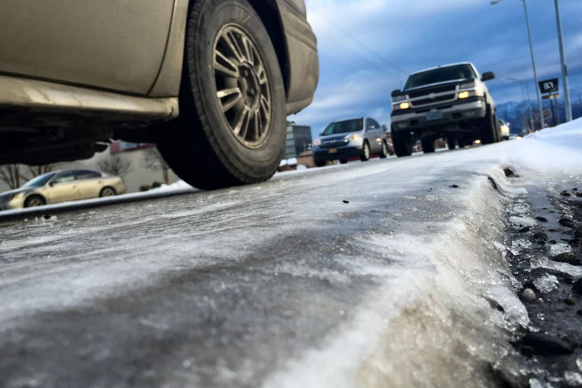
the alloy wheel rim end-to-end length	0.43m
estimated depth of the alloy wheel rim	2.36m
